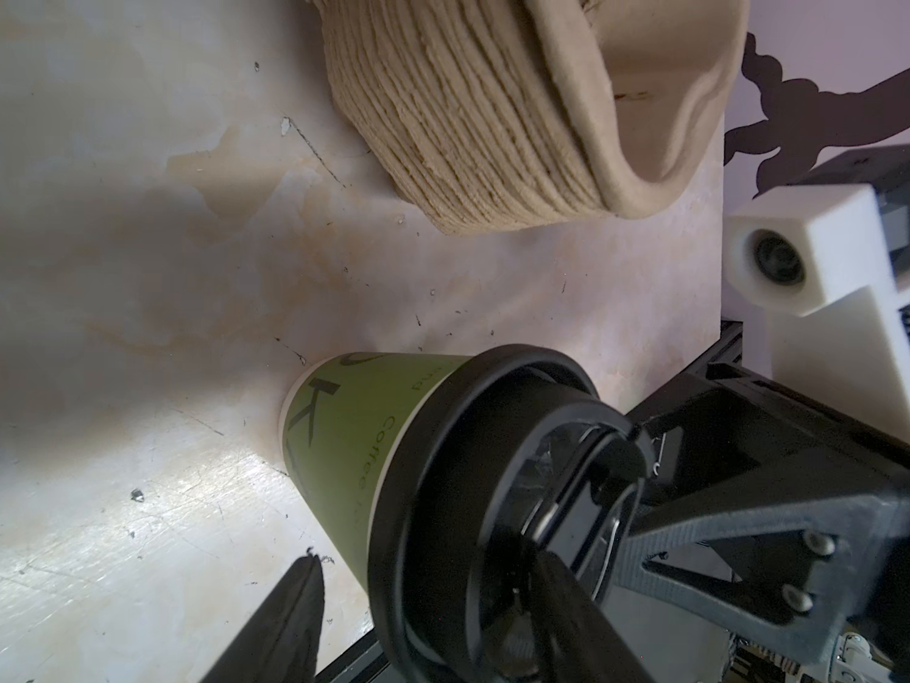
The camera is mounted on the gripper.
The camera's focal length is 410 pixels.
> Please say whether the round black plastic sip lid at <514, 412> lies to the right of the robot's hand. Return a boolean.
True
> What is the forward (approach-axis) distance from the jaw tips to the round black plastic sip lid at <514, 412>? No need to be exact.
0.02 m.
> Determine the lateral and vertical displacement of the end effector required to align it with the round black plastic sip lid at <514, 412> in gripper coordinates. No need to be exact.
0.02 m to the right / 0.03 m up.
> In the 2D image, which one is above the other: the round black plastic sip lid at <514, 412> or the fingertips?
The round black plastic sip lid at <514, 412>.
